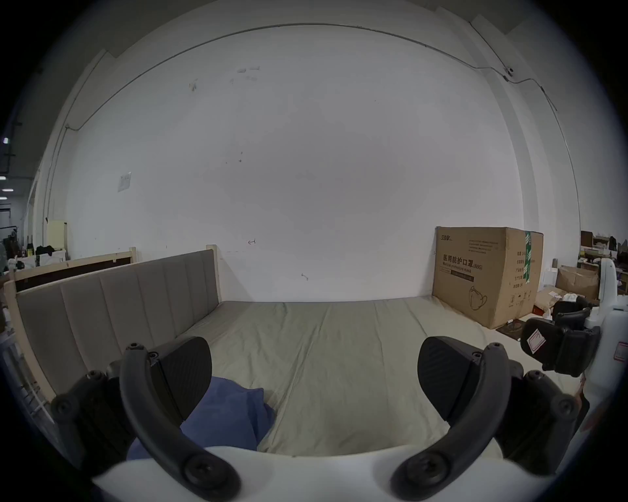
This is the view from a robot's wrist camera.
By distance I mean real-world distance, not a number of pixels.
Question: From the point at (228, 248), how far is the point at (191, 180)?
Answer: approx 0.584 m

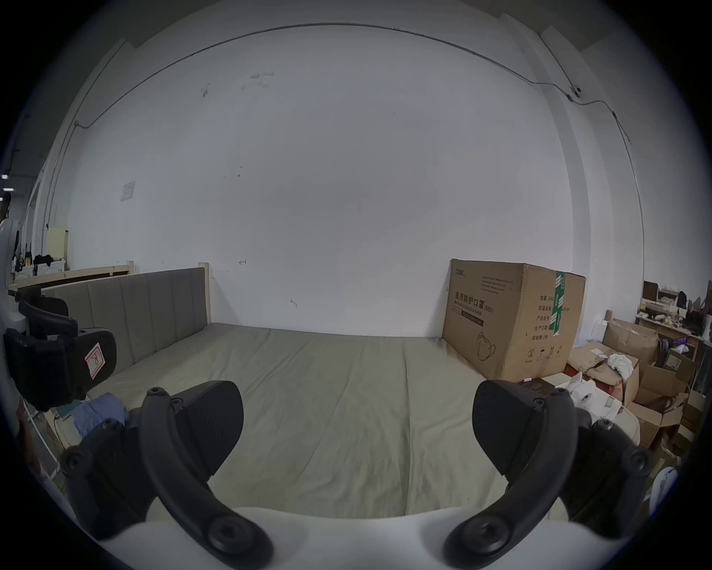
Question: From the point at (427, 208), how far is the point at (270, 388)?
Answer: approx 1.184 m

